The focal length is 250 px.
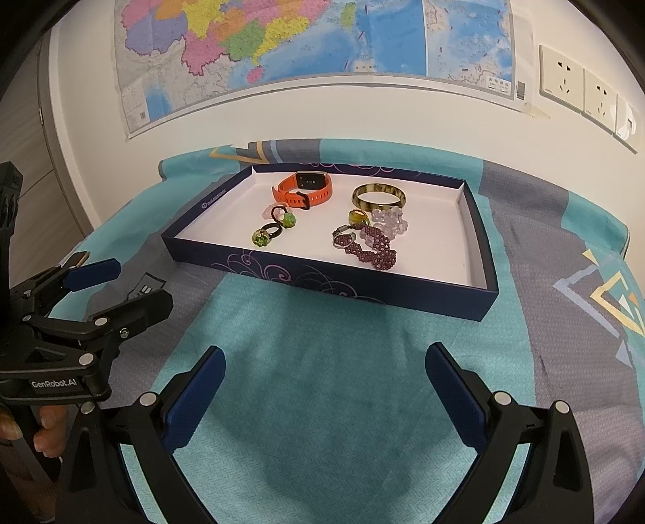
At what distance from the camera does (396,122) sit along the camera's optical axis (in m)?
0.30

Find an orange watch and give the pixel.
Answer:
(302,190)

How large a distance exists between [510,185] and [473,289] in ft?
0.91

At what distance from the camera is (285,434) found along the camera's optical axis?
0.373 ft

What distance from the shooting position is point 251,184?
34.0cm

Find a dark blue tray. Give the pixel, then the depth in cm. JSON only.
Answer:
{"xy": [323, 278], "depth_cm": 17.2}

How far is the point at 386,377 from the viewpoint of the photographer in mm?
133

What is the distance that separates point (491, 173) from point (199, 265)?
1.305 ft

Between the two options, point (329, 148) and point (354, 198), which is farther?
point (329, 148)

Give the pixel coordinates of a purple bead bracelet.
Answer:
(373, 246)

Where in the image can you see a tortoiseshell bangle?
(379, 196)

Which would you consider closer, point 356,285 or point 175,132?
point 356,285

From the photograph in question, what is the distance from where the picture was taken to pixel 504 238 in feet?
0.70

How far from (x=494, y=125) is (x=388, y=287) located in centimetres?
32.0

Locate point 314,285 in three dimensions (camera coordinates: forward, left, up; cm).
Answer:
(18.1, 0.7, -0.5)

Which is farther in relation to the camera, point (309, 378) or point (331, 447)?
point (309, 378)

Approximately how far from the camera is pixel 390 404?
4.77 inches

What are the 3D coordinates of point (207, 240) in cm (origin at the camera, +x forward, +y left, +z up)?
(24.9, 12.8, 4.3)

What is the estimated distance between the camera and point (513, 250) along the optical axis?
0.20m

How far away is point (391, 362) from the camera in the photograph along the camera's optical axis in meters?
0.14

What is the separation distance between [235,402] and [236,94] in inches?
18.79
